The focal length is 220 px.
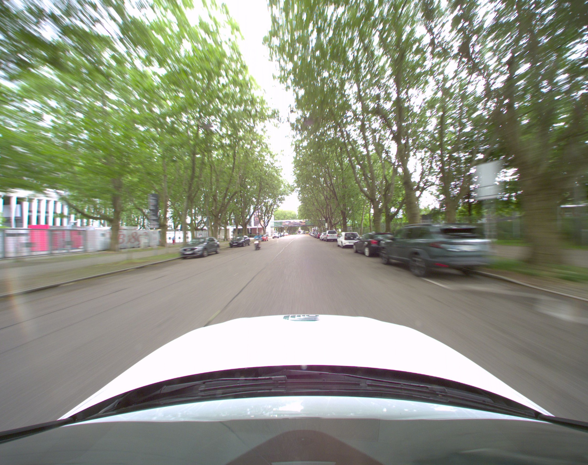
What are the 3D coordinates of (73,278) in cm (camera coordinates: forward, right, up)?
(928, -947, -195)

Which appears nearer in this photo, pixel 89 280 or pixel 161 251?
pixel 89 280

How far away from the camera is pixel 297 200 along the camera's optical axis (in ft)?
201

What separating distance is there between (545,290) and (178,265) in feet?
47.4

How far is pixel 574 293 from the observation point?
15.6 feet

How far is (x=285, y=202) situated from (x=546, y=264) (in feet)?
200

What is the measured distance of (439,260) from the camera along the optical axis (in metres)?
6.24

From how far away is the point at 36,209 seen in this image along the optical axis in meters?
57.0

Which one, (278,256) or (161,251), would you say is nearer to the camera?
(278,256)

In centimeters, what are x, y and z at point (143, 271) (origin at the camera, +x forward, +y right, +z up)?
(1107, -776, -199)

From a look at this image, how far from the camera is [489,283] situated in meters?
5.93

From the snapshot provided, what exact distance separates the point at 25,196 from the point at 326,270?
2442 cm

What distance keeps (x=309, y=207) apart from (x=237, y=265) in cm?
6951

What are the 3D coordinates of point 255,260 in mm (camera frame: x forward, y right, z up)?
(12126, -2350, -1599)

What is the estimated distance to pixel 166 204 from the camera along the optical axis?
95.4 ft

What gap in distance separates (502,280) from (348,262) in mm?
5386

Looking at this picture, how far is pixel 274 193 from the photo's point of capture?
164 ft

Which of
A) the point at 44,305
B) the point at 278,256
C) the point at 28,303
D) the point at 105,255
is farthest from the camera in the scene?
the point at 105,255

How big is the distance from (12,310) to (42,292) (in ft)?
9.19

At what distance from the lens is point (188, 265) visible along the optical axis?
1194cm

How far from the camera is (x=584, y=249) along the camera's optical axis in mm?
9955

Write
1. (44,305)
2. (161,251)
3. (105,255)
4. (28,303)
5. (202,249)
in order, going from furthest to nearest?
(161,251) → (105,255) → (202,249) → (28,303) → (44,305)

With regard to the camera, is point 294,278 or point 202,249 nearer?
point 294,278
